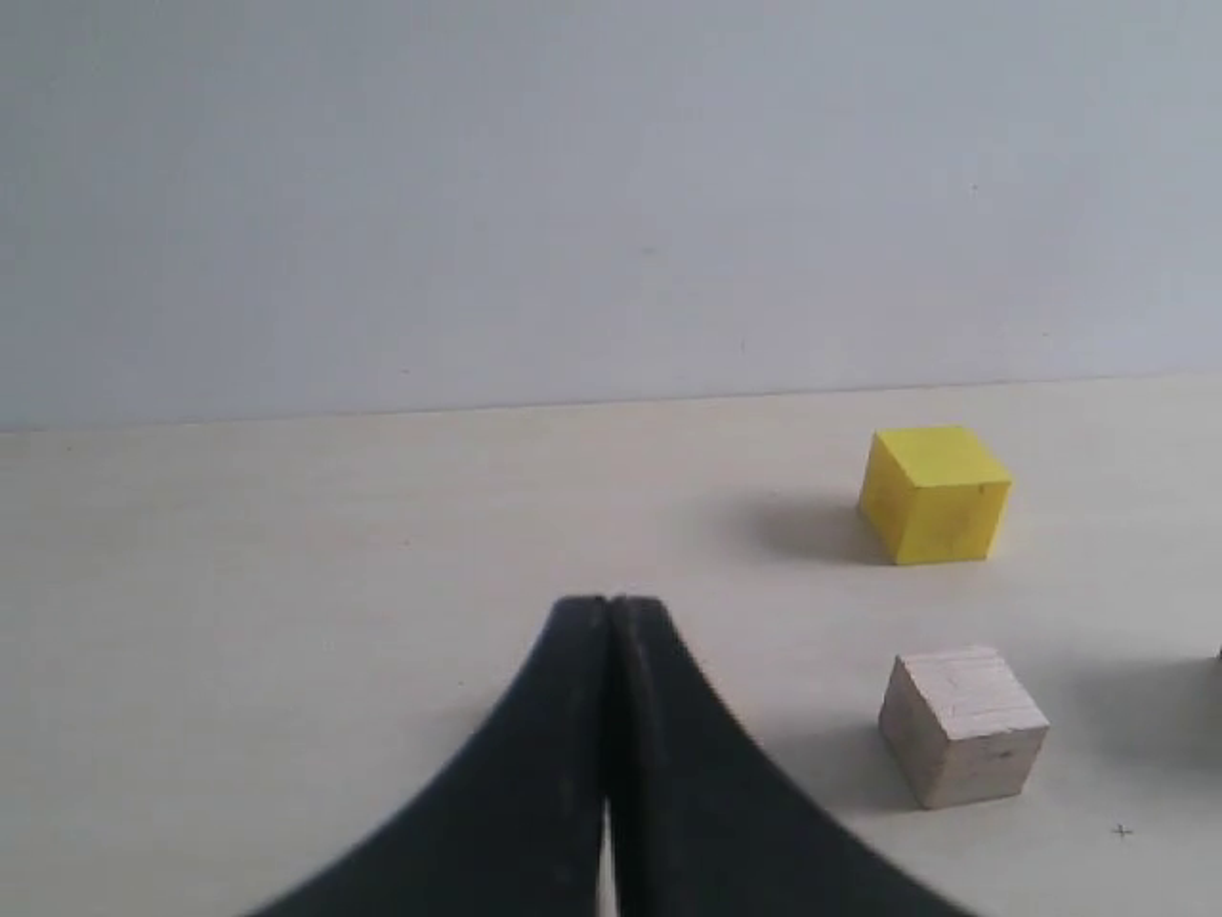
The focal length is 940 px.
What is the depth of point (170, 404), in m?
0.668
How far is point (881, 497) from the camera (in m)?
0.589
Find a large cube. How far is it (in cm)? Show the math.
Position in the image: (961, 725)
Opposite edges: (886, 737), (1040, 711)
Span in the image = √((1040 - 886)² + (737 - 711)²) = 156 px
Actual span ≈ 7.2 cm
Distance from the camera = focal length × actual span / span in the image = 940 × 7.2 / 156 = 43.4 cm
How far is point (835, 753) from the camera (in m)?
0.460
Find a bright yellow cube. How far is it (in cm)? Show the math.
Position in the image: (936, 488)
Opposite edges: (859, 498), (1006, 491)
Span in the image = √((1006 - 859)² + (498 - 491)²) = 147 px
Actual span ≈ 9.0 cm
Distance from the camera = focal length × actual span / span in the image = 940 × 9.0 / 147 = 57.6 cm
